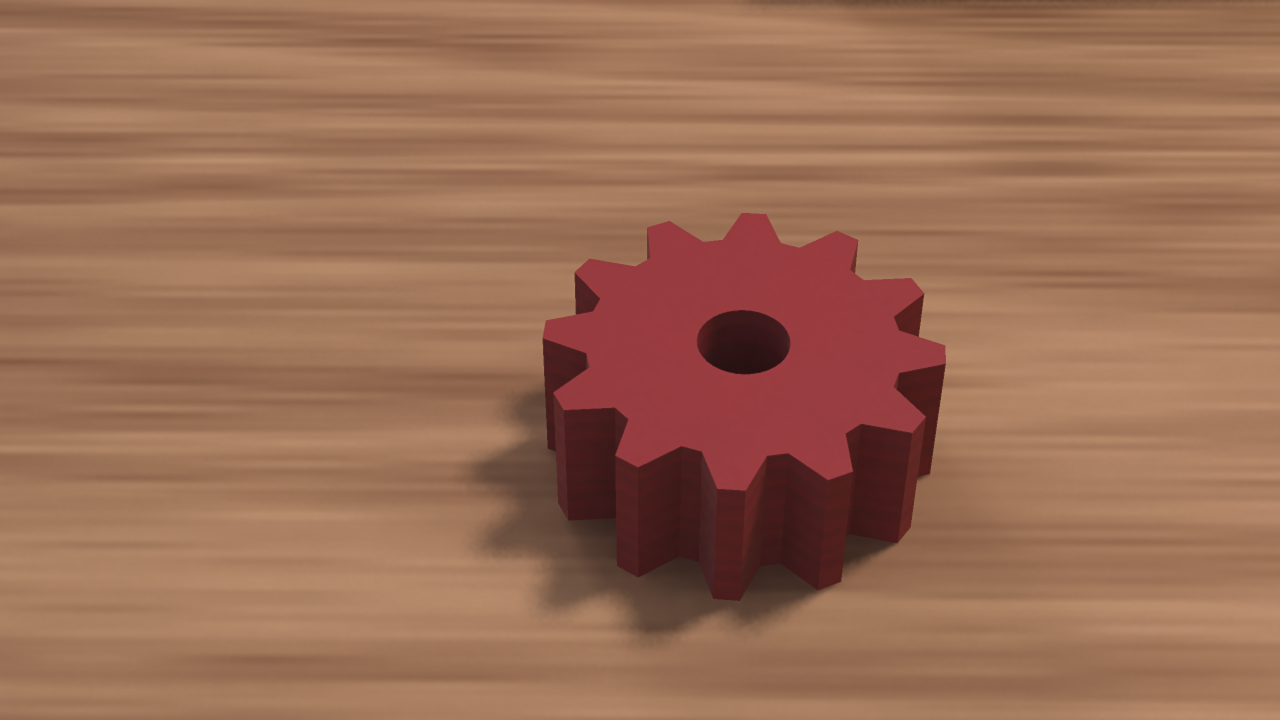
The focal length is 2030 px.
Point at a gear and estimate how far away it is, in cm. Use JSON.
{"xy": [741, 435], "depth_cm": 26.1}
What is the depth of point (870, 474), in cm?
26.8
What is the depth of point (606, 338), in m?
0.274
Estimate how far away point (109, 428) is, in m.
0.292
